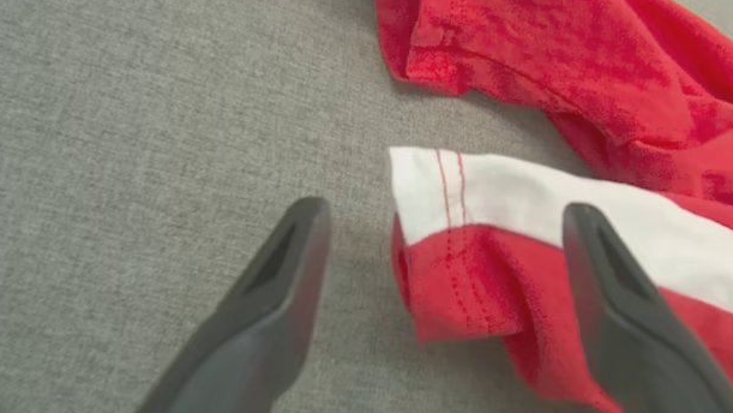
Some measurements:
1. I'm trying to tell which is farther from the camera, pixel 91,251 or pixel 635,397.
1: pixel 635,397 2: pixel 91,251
2: pixel 91,251
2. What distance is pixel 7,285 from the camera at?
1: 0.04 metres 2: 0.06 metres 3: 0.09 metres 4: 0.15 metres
4: 0.15 metres
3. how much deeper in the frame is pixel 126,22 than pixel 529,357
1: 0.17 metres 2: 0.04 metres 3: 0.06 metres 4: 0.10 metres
2: 0.04 metres
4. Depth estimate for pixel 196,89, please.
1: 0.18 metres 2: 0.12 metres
1: 0.18 metres
